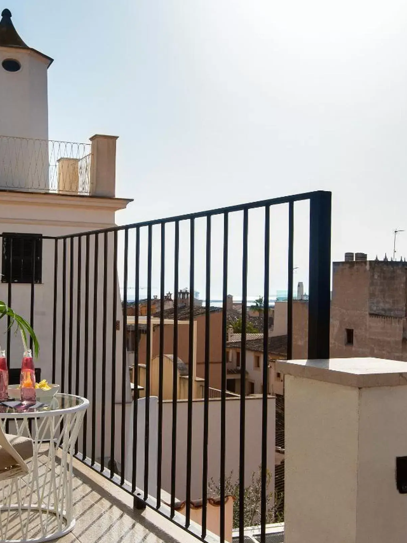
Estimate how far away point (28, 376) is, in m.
2.375
